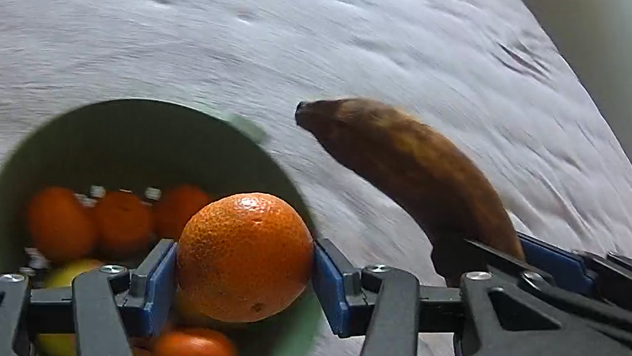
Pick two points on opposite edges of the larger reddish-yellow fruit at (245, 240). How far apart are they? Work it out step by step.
True span ≈ 4.0 cm
Edge pixels: (245, 193), (245, 321)
Span in the image = 321 − 193 = 128 px
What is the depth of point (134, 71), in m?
0.410
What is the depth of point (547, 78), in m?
0.828
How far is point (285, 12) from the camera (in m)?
0.569
